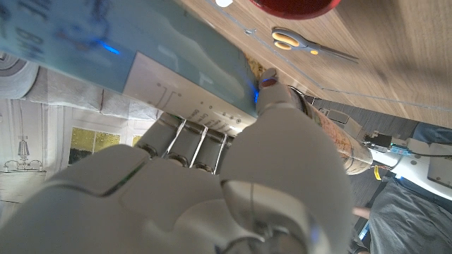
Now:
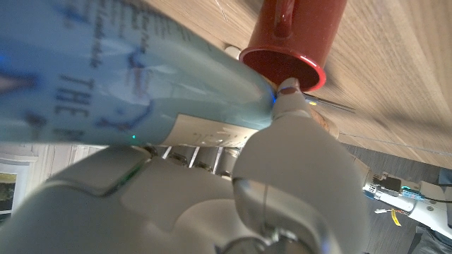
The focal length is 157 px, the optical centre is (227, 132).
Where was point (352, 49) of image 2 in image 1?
out of view
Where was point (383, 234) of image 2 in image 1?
[356, 184]
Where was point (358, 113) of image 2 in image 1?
[360, 63]
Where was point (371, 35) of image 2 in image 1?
out of view
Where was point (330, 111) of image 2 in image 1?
[330, 63]
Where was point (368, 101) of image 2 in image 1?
[376, 47]
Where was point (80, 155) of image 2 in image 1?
[54, 116]
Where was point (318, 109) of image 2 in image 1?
[317, 61]
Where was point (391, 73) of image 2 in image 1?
[420, 0]
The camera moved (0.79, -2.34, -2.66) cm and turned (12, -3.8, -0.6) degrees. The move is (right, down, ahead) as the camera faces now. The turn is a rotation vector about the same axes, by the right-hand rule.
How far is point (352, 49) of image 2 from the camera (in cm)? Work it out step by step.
Match in image 1: out of view, so can't triangulate
Depth ≈ 20.4 cm
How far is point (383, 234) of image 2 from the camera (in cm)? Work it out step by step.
Match in image 1: (356, 184)
Lens distortion: small, but non-square pixels can throw off triangulation
Depth ≈ 130.9 cm
